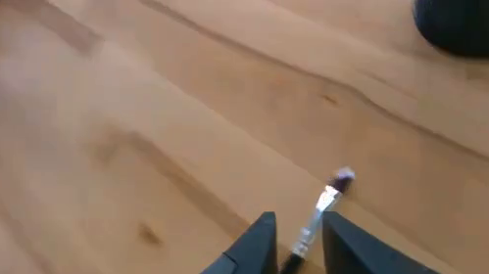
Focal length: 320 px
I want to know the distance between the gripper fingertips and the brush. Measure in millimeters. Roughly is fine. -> 75
